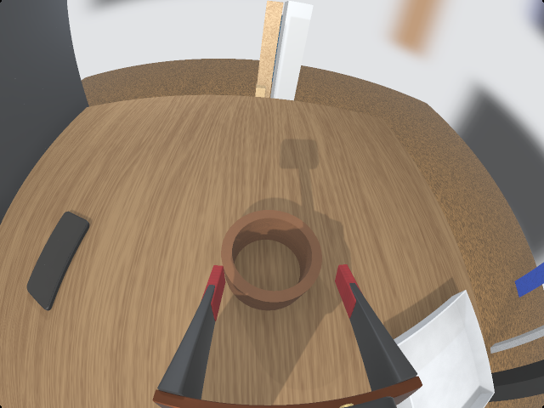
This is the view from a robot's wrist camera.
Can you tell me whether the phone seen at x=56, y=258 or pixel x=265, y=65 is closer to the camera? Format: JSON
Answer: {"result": "phone seen at x=56, y=258"}
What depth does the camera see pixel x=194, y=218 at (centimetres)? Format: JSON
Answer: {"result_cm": 25.8}
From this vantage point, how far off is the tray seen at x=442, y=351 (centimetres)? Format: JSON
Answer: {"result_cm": 16.7}
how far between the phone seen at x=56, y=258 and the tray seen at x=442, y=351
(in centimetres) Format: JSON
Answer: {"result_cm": 54.0}
